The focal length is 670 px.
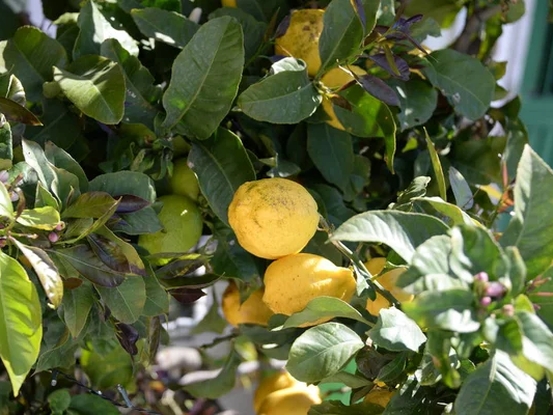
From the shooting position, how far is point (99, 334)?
654 millimetres

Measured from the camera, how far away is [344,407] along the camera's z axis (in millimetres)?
615

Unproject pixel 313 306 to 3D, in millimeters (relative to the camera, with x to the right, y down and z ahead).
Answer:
(31, 82, 557)

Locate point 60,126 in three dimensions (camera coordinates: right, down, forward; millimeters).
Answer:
(-215, -81, 671)

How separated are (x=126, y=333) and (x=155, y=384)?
57 cm

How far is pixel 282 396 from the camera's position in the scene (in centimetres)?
83

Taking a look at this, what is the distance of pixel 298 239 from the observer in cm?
63

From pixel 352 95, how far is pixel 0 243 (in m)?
0.38

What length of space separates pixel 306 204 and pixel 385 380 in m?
0.17

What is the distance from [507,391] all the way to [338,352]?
0.43 feet

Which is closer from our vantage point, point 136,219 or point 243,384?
point 136,219

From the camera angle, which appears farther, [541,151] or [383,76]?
[541,151]

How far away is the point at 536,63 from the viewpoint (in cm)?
207

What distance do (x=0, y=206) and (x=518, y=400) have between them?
0.38m

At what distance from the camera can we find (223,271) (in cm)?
69

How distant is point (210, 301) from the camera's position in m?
1.33

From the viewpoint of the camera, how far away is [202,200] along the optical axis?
2.30 ft

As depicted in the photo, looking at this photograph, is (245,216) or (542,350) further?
(245,216)

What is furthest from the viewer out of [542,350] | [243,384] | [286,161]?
[243,384]

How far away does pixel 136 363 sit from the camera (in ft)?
2.27

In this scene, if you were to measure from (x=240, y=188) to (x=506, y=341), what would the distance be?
30 centimetres

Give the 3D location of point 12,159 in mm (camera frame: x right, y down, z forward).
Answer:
(-236, -43, 600)

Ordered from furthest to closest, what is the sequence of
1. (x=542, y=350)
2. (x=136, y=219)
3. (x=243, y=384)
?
(x=243, y=384)
(x=136, y=219)
(x=542, y=350)
